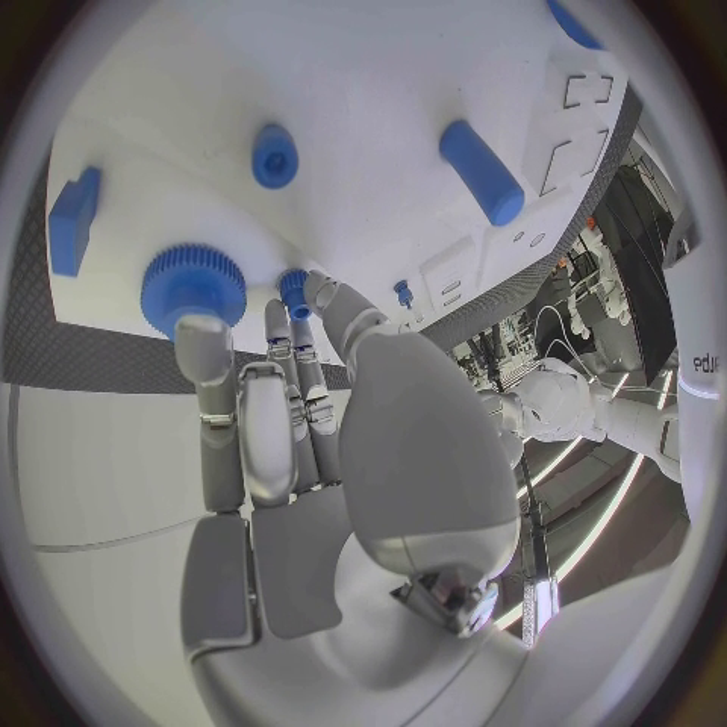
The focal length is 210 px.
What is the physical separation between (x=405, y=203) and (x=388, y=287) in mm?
87

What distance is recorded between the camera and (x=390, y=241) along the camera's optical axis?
117 millimetres

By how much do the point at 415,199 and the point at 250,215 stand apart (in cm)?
8.2

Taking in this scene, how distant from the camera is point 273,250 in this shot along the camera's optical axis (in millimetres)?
101

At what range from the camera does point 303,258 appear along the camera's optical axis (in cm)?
11.5

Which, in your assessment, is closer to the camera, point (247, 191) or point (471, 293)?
point (247, 191)

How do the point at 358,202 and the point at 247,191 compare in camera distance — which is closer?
the point at 247,191

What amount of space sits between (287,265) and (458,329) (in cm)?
41.7

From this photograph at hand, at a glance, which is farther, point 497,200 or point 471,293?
point 471,293

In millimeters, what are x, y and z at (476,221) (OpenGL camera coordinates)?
(95, 90, -132)

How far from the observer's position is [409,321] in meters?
0.270

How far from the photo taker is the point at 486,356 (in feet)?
2.426

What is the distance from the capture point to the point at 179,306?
0.076 m

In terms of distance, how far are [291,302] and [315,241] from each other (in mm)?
35

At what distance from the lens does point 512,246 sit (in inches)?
6.82

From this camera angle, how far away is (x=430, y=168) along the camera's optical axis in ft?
0.249

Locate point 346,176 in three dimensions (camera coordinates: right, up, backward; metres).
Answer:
(-0.004, 0.062, -0.072)

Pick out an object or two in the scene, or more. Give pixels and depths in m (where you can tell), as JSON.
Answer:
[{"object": "board", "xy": [380, 93]}, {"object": "blue gear", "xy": [193, 287], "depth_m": 0.081}, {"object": "small blue peg", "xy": [293, 283], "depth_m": 0.118}]
